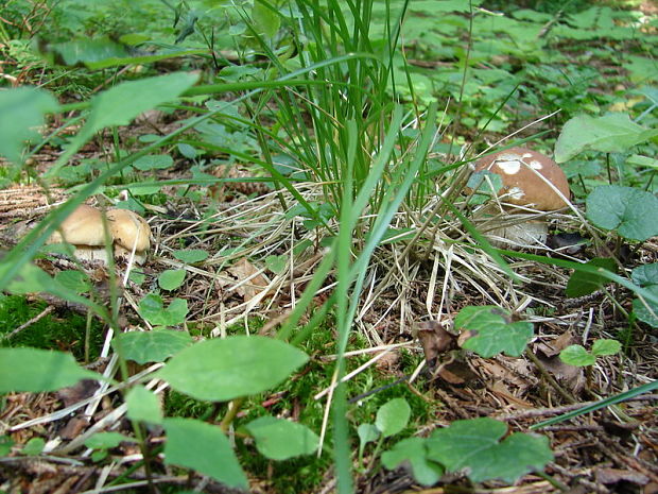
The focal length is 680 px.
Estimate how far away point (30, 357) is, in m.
0.331
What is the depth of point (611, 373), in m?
0.459
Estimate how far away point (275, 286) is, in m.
0.513
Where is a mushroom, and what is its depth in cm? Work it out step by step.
Location: (524, 193)
Endpoints: (524, 148), (525, 244)
Size in pixels = sqrt((525 - 524)**2 + (244 - 148)**2) = 96 px
Physical size ~ 8.5 cm
Depth = focal length * physical size / size in pixels = 680 * 8.5 / 96 = 60.2 cm
